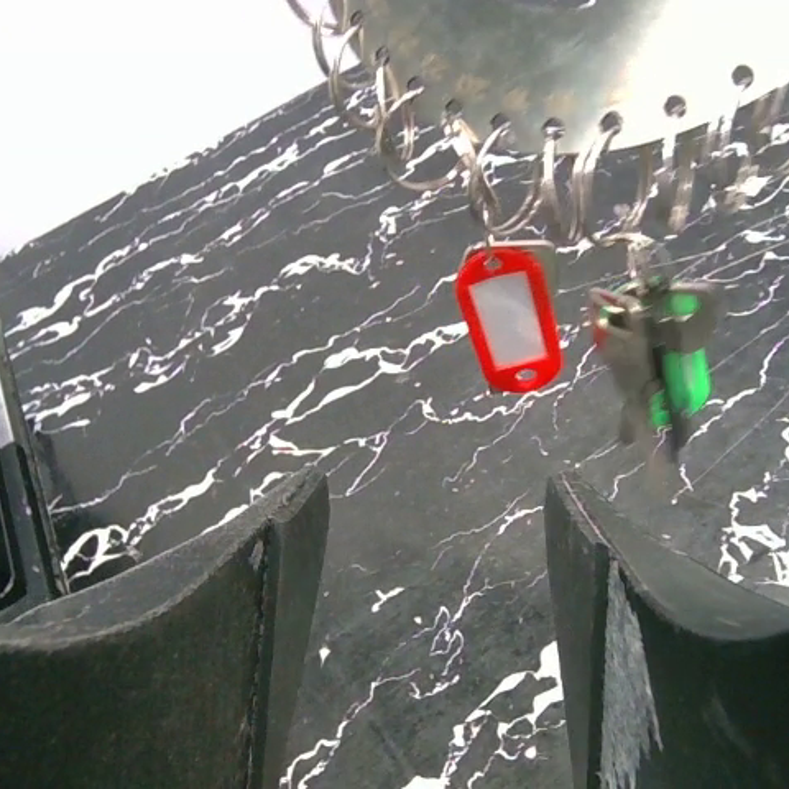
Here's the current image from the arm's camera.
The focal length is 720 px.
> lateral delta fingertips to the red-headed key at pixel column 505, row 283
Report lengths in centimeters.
1.7 centimeters to the right
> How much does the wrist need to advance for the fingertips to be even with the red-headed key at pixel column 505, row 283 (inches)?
About 1.7 inches
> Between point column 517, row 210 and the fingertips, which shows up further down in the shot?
The fingertips
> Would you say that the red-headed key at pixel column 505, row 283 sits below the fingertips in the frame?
No
